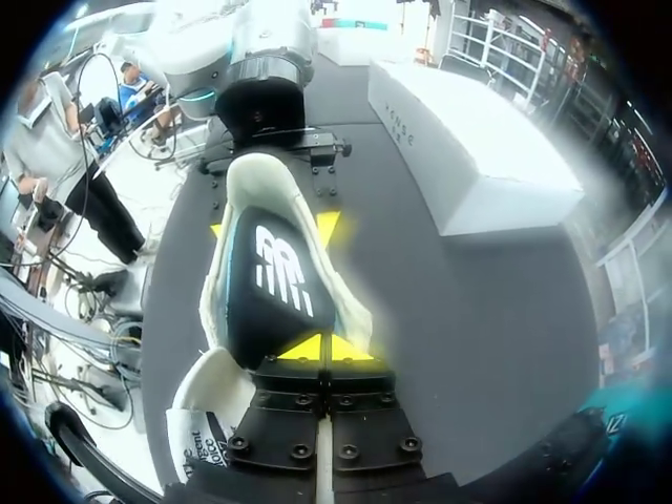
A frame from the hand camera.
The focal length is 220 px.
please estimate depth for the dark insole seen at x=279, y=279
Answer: Approximately 11.8 centimetres
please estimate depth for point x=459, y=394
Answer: Approximately 15.5 centimetres
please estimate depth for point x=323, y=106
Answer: Approximately 39.6 centimetres
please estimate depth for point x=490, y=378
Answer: Approximately 15.7 centimetres
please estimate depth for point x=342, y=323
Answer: Approximately 12.2 centimetres
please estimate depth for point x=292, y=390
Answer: Approximately 7.4 centimetres
